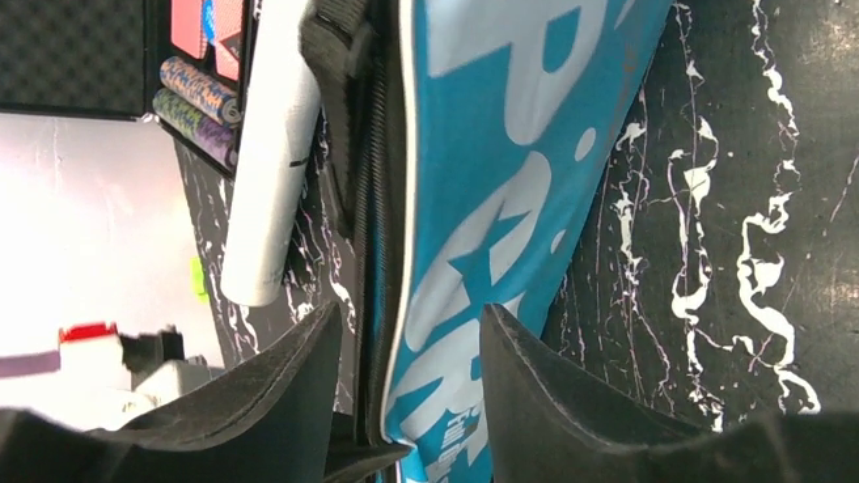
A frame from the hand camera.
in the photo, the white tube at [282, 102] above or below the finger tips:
above
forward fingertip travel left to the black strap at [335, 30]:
46 mm
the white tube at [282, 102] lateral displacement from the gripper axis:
left: 120 mm
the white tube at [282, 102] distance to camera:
511 mm
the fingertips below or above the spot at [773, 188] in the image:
below
